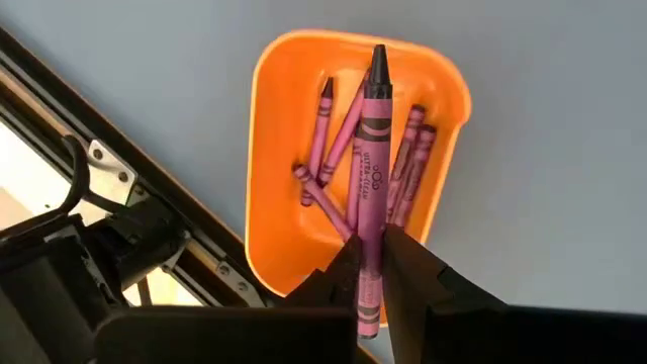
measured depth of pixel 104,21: 262 mm.
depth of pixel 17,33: 302 mm.
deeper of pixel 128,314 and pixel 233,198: Pixel 233,198.
